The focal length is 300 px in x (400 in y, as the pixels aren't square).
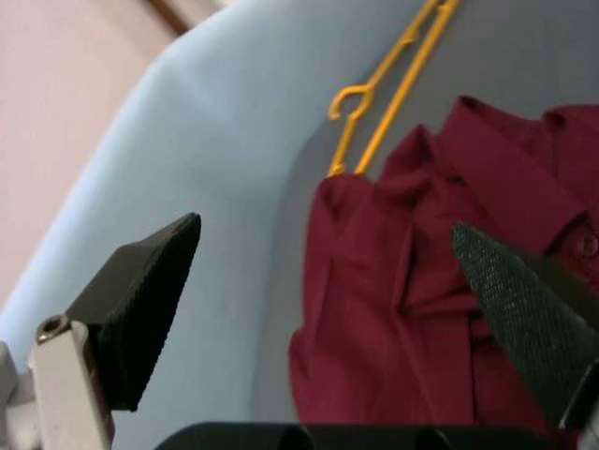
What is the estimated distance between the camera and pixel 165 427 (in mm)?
434

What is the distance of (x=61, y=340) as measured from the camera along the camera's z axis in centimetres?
6.9

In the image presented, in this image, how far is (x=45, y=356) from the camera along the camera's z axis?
6.7 centimetres

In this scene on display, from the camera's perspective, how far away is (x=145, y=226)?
1.678 feet

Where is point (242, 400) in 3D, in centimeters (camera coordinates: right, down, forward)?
(-9.4, 22.7, 52.6)

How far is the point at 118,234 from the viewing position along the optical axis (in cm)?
47.5

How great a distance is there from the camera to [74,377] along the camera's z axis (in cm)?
6.3

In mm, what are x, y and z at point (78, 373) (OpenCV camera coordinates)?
(-47, 24, 64)

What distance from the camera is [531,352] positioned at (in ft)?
0.275

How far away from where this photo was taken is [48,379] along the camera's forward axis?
6.3 centimetres

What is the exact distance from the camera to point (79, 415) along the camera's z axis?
5.9 centimetres

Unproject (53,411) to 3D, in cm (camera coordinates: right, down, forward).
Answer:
(-4.8, 2.7, 5.9)
